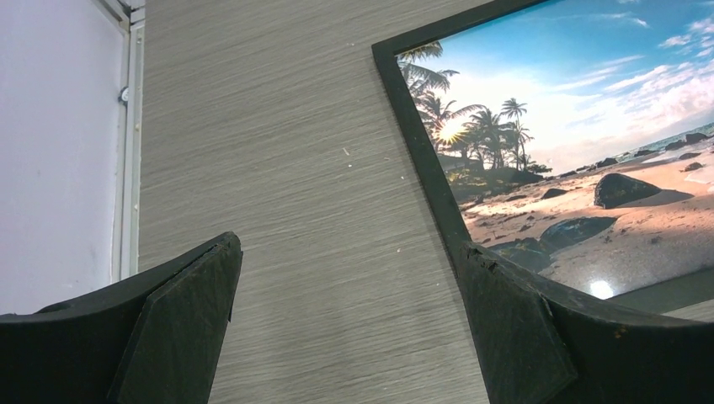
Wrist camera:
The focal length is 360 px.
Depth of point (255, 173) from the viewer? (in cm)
39 cm
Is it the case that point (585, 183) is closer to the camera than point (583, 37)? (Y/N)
Y
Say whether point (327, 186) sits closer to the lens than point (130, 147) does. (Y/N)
Y
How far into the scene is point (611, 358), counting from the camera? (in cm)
6 cm
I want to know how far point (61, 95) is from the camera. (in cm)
44 cm
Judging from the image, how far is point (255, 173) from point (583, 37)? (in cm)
37 cm
